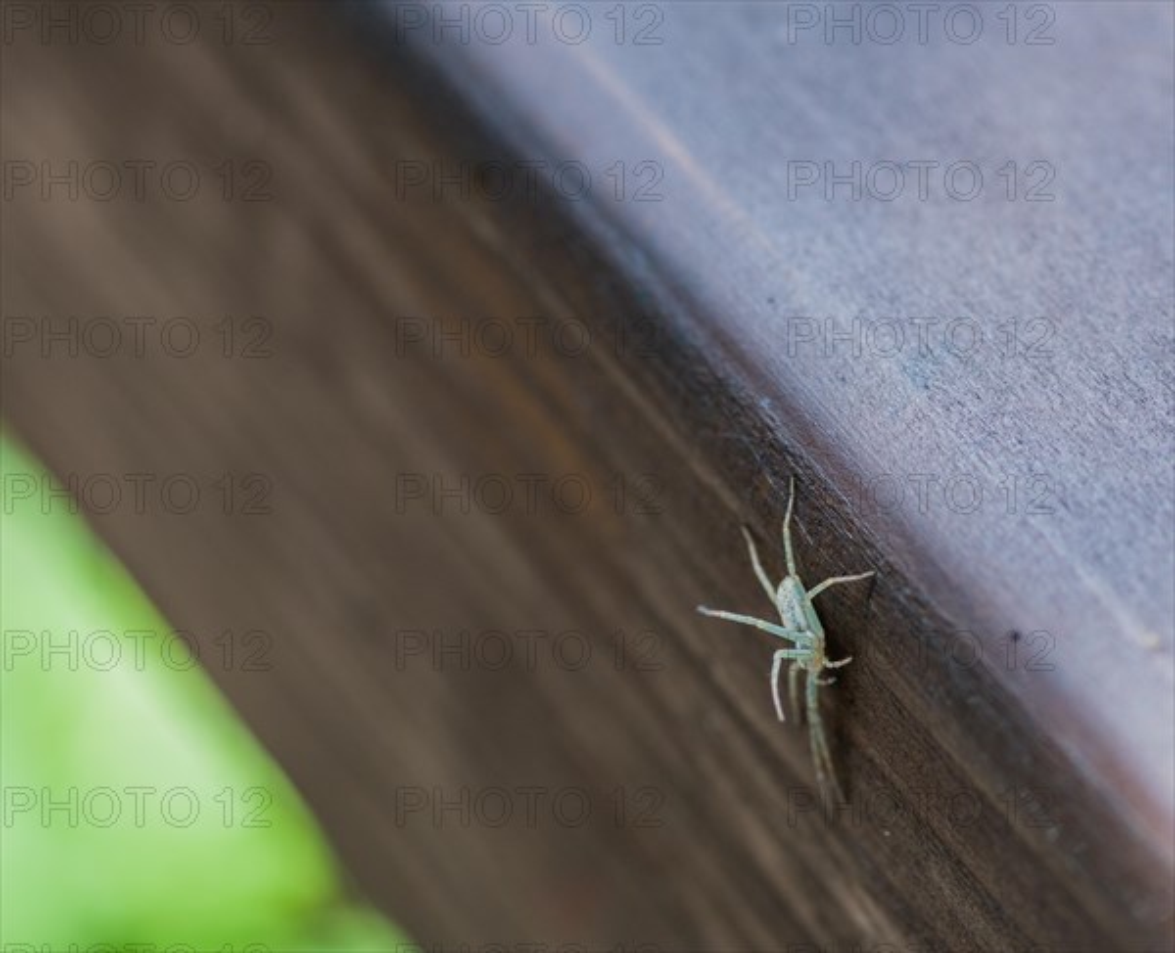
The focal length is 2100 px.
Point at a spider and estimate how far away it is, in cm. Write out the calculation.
Position in the image: (799, 642)
Edges: (792, 482), (839, 799)
Span in the image = √((839 - 792)² + (799 - 482)²) = 320 px
Real span ≈ 1.8 cm
Distance from the camera = focal length · real span / span in the image = 2100 · 1.8 / 320 = 11.8 cm
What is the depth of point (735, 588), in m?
0.121
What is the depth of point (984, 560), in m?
0.104
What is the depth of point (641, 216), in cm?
12.1
